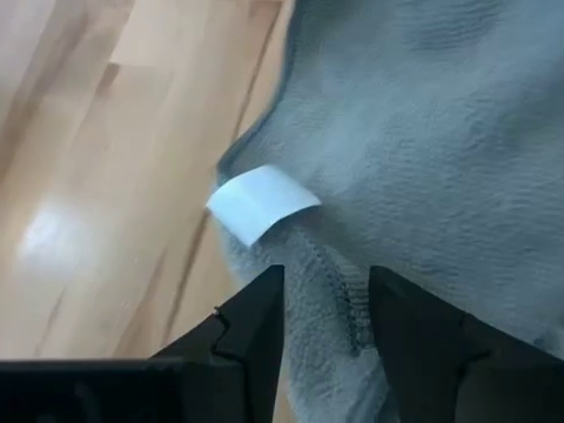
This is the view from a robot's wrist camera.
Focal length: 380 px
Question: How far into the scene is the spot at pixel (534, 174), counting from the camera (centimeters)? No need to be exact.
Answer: 11

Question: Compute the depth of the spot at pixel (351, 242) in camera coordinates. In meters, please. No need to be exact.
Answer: 0.12

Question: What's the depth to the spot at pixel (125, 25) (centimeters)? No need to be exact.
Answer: 21

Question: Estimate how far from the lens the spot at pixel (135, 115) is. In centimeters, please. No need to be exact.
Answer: 19

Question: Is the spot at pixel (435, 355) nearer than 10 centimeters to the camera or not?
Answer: yes

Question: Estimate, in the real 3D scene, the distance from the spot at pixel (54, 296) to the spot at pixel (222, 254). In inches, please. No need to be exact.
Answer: 3

